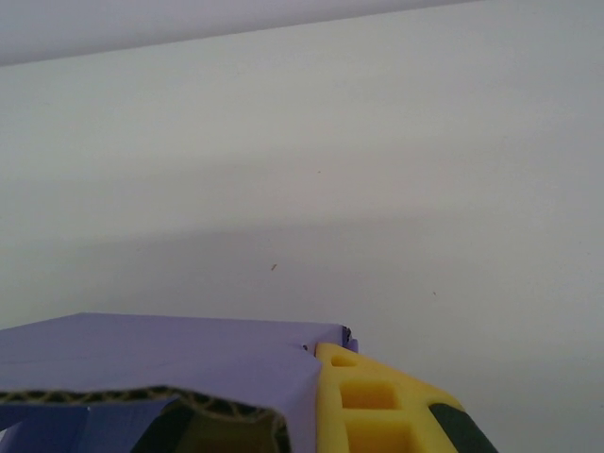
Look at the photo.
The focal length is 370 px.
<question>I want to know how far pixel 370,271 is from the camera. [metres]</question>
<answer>0.227 m</answer>
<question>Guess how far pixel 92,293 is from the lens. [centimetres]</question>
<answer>24.4 cm</answer>
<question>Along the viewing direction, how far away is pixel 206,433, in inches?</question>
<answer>2.3 in</answer>
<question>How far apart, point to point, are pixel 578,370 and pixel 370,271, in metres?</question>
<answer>0.115 m</answer>
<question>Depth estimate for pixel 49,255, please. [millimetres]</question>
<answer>268 mm</answer>
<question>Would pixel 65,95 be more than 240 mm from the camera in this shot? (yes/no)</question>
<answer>yes</answer>
